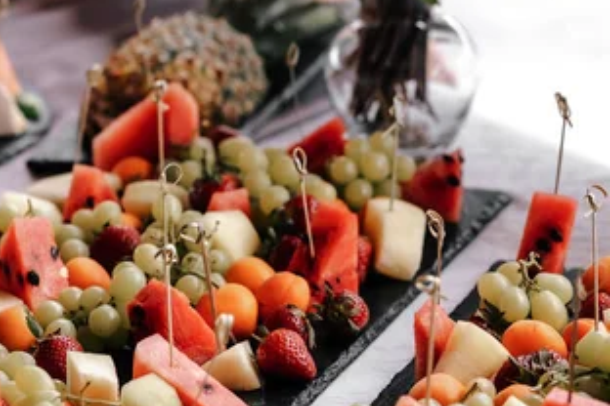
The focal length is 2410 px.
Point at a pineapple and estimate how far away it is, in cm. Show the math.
Position in the image: (188, 65)
Edge pixels: (102, 71), (262, 67)
Apparent size = √((262 - 102)² + (71 - 67)²) = 160 px
Real size ≈ 12.3 cm
Distance from the camera = focal length · real size / apparent size = 2410 · 12.3 / 160 = 185.3 cm
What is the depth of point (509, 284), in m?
1.501
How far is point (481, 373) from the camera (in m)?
1.428
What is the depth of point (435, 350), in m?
1.449
